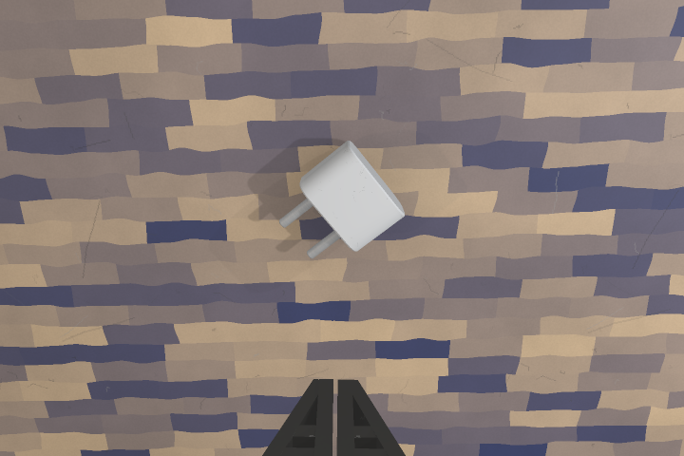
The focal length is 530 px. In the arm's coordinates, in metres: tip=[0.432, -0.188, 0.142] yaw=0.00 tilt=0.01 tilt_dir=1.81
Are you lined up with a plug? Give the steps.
Plug: at (347, 199)
Spot straight below the gripper: (338, 229)
Error right in the image ~ 0.003 m
Error up in the image ~ 0.017 m
Image right, in the arm's axes = (cos(yaw), sin(yaw)) = (cos(0.00), sin(0.00)) = (1.000, 0.000)
Image up, in the arm's axes = (-sin(yaw), cos(yaw)) = (0.000, 1.000)
Move = error right * image right + error up * image up = 0.003 * (1.000, 0.000) + 0.017 * (0.000, 1.000) = (0.003, 0.017) m
Target = tip + move = (0.432, -0.188) + (0.003, 0.017) = (0.435, -0.171) m
Length of the move = sqrt(0.003**2 + 0.017**2) = 0.017 m
Lined up (within 0.02 m)? 0.017 < 0.02, so yes
